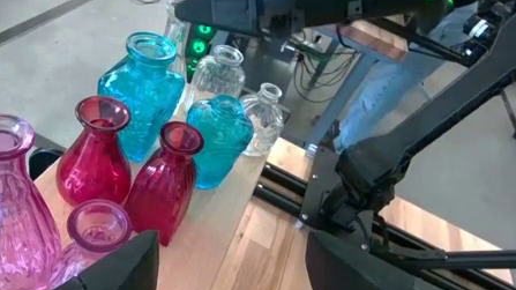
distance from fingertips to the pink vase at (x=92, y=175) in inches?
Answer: 9.3 inches
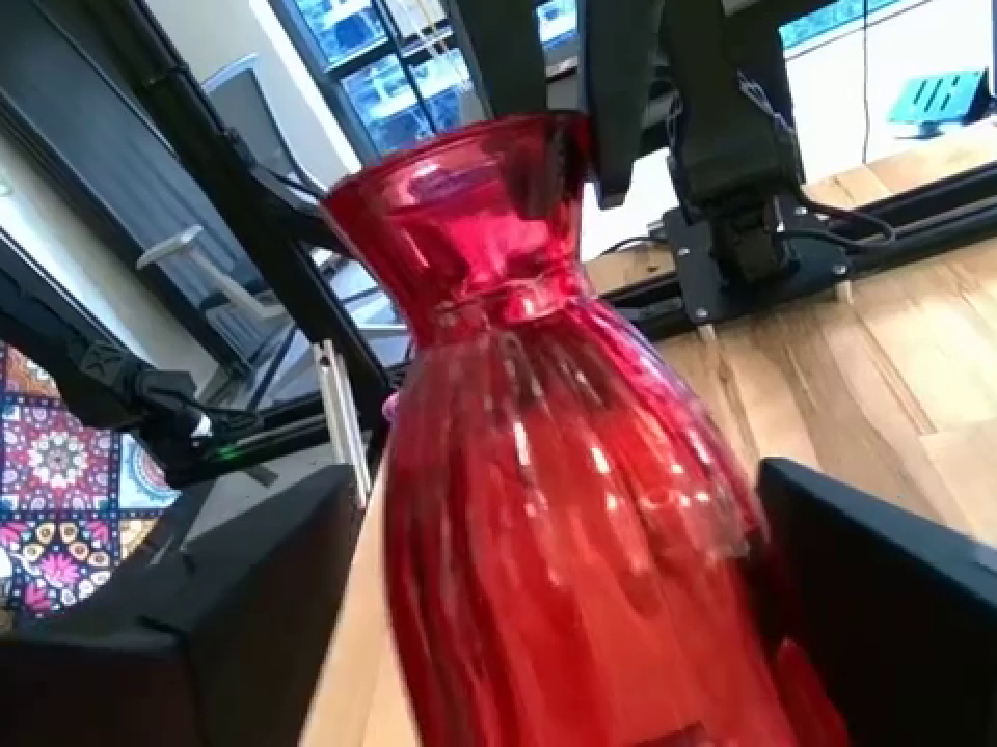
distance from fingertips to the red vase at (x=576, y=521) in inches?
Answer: 1.6 inches
